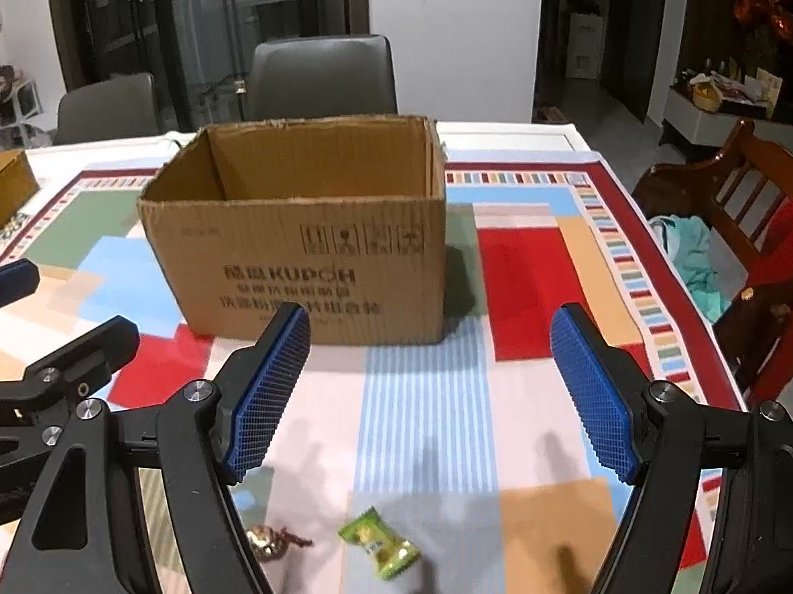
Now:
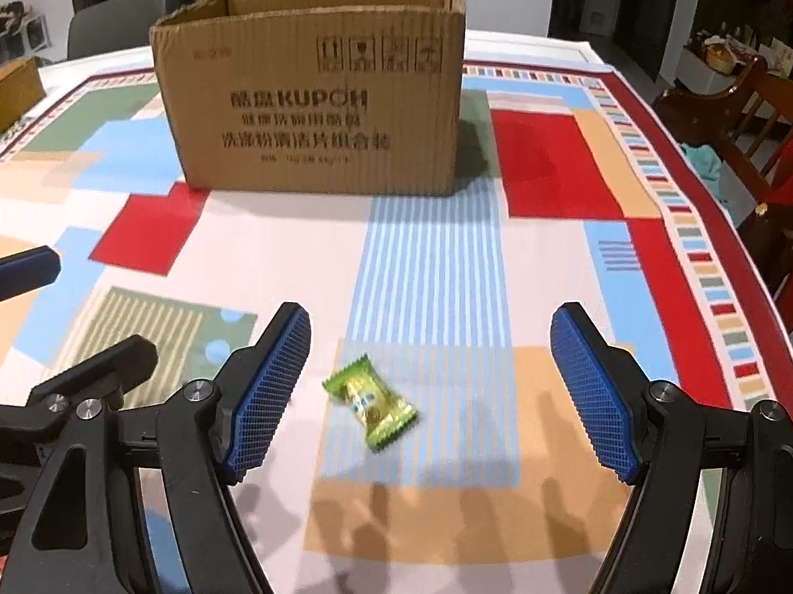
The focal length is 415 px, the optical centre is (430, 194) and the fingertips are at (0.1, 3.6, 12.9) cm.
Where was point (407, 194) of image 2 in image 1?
[400, 344]
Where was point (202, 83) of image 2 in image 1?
[194, 255]
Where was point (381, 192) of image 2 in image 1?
[375, 343]
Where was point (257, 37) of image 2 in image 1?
[242, 222]
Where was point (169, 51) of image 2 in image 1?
[158, 225]
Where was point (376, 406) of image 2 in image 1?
[385, 549]
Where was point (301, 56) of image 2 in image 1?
[287, 240]
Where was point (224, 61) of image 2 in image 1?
[214, 239]
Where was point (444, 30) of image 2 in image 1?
[424, 218]
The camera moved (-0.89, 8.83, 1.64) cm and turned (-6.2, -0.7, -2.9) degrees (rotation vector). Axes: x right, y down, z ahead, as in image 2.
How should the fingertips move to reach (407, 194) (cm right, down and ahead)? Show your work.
In image 1: (400, 344)
Lens distortion: too large to triangulate
Depth: about 32.6 cm
Right of the camera = (x - centre x) * depth / focal length = (407 - 430) * 32.6 / 415 = -1.8 cm
Down from the camera = (y - centre y) * depth / focal length = (194 - 194) * 32.6 / 415 = 0.0 cm
From the fingertips = (right, down, depth) - fingertips = (-1.8, 0.0, 32.6) - (0.1, 3.6, 12.9) = (-1.9, -3.6, 19.7) cm
Would the fingertips close on that exact spot? no
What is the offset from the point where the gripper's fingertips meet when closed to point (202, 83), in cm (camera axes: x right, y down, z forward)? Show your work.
In image 1: (194, 255)
Lens distortion: too large to triangulate
Depth: about 26.1 cm
Right of the camera: about -16.6 cm
Down from the camera: about -8.1 cm
From the fingertips = (right, down, depth) - fingertips = (-16.6, -8.1, 26.1) - (0.1, 3.6, 12.9) = (-16.7, -11.7, 13.2) cm
Would the fingertips close on that exact spot? no
